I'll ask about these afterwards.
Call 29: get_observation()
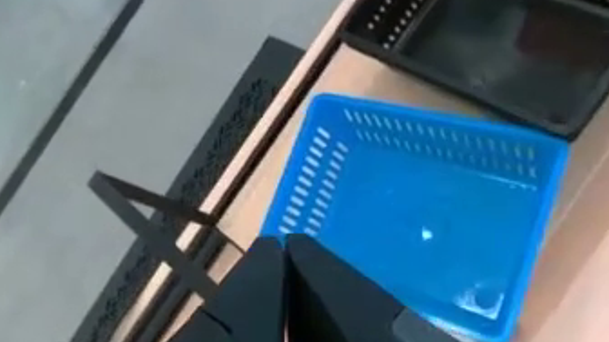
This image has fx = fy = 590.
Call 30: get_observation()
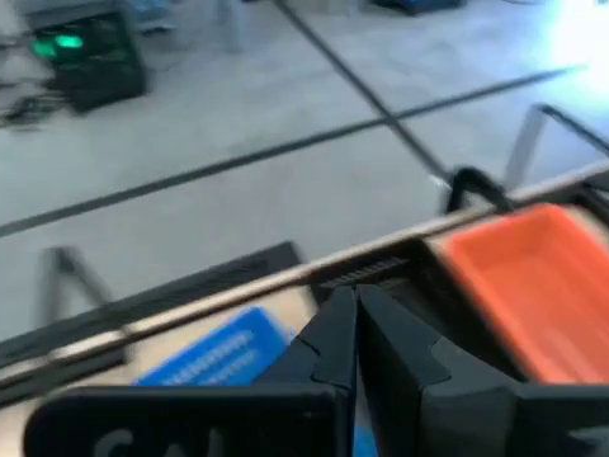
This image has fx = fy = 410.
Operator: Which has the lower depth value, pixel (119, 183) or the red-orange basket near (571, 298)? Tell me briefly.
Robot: The red-orange basket near (571, 298) is closest.
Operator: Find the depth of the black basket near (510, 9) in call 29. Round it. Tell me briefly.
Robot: Roughly 16 in from the viewpoint.
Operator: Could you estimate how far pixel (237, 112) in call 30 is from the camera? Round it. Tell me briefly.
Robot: I'd estimate 92 in.
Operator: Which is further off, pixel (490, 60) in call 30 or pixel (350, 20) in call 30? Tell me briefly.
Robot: pixel (350, 20) in call 30
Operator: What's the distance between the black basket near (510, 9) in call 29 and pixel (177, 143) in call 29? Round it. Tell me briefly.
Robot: Just about 53 in.
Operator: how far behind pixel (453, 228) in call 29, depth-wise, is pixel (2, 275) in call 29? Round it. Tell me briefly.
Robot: Estimated 56 in.
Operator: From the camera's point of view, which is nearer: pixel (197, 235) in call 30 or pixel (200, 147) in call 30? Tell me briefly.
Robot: Should be pixel (197, 235) in call 30.
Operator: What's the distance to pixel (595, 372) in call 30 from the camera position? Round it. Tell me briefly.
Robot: Pixel (595, 372) in call 30 sits about 12 in away.
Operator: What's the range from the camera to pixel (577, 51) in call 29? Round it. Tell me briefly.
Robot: Approximately 15 in.
